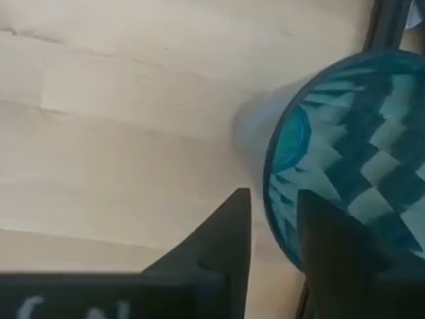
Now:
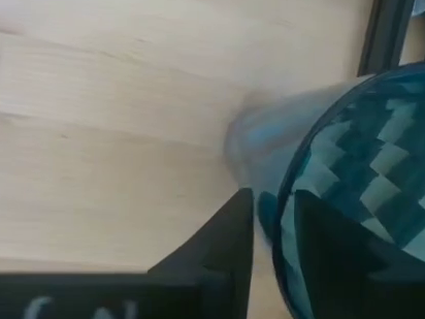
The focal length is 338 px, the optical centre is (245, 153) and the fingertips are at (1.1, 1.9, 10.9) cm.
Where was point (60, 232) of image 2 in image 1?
[89, 213]
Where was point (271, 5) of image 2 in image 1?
[276, 17]
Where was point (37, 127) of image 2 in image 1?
[74, 122]
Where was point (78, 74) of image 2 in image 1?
[111, 77]
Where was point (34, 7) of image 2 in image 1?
[75, 19]
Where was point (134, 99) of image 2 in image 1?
[157, 99]
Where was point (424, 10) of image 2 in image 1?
[416, 24]
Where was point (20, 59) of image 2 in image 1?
[62, 63]
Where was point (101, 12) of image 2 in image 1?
[131, 23]
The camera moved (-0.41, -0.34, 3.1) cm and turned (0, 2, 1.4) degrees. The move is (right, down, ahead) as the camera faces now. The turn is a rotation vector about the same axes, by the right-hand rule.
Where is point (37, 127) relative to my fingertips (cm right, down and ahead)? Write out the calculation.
In image 1: (74, 122)
Lens distortion: small
Without the rotation = (74, 122) rotated by (0, -2, -1.4) degrees = (58, 126)
Shift in x = 58 - 37 = 21 px
Pixels from centre = 58 - 245 = -187 px
Depth = (focal length * move right - pixels from centre * move ahead) / shift = (338 * (-0.41) - (-187) * 3.1) / 21 = (-138.58 - (-579.7)) / 21 = 441.12 / 21 = 21.0 cm
Right of the camera ~ -13.1 cm
Down from the camera ~ -1.6 cm
Offset = (right, down, depth) - fingertips = (-13.1, -1.6, 21.0) - (1.1, 1.9, 10.9) = (-14.2, -3.5, 10.1) cm
Between the fingers? no
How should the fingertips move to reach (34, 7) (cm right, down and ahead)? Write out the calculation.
In image 1: (75, 19)
Lens distortion: small
Without the rotation = (75, 19) rotated by (0, -2, -1.4) degrees = (57, 21)
Shift in x = 57 - 34 = 23 px
Pixels from centre = 57 - 245 = -188 px
Depth = (focal length * move right - pixels from centre * move ahead) / shift = (338 * (-0.41) - (-188) * 3.1) / 23 = (-138.58 - (-582.8)) / 23 = 444.22 / 23 = 19.3 cm
Right of the camera ~ -12.2 cm
Down from the camera ~ -8.4 cm
Offset = (right, down, depth) - fingertips = (-12.2, -8.4, 19.3) - (1.1, 1.9, 10.9) = (-13.3, -10.3, 8.4) cm
Between the fingers? no
